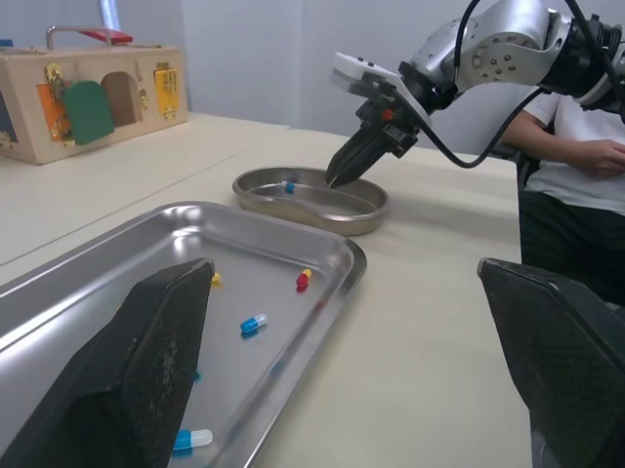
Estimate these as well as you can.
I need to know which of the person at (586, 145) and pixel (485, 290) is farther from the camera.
Farther: the person at (586, 145)
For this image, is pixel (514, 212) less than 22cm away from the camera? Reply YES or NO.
NO
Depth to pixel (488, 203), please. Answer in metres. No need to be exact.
Pixel (488, 203) sits about 0.47m away.
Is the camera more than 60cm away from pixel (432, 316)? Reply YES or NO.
NO
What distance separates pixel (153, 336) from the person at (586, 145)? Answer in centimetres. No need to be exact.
Around 124cm.
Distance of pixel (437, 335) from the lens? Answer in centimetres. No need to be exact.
It's roughly 26cm from the lens.
